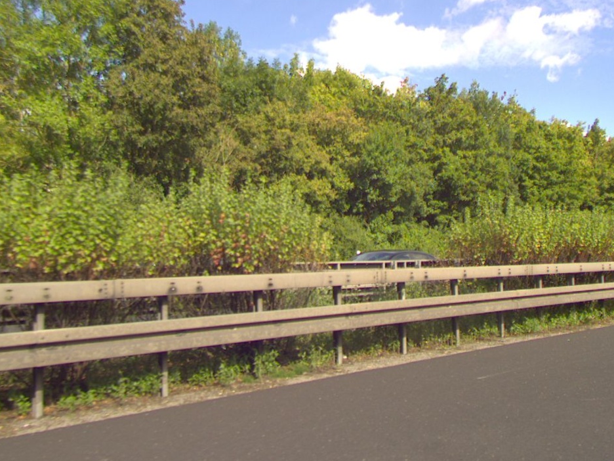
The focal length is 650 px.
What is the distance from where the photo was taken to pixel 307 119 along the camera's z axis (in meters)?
35.0

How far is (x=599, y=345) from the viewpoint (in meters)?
9.46

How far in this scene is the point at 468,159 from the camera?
138 ft

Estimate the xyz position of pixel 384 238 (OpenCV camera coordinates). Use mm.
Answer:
(4314, 455, 36357)

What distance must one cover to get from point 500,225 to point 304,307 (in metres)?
4.32

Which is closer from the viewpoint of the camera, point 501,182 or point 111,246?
point 111,246

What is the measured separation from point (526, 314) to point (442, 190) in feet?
111

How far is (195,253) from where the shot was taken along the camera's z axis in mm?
8093

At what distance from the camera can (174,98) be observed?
25909 millimetres

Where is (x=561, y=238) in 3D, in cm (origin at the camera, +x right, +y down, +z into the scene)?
(499, 15, 1287)

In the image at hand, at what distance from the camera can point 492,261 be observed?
12535mm

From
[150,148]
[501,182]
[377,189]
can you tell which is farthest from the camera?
[501,182]

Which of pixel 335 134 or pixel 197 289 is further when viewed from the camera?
pixel 335 134

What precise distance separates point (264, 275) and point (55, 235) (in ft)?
8.22

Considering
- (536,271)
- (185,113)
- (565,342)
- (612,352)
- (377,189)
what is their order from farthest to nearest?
(377,189)
(185,113)
(536,271)
(565,342)
(612,352)

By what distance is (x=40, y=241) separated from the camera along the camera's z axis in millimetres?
6373

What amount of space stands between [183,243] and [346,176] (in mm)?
27566

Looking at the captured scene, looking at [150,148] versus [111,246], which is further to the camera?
[150,148]

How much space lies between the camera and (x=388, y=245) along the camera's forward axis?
120ft

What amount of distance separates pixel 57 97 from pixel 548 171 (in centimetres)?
3529

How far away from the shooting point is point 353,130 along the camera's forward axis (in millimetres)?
37299

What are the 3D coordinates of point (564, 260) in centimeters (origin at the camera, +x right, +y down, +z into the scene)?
(524, 58, 1336)

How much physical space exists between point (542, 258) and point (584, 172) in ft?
138
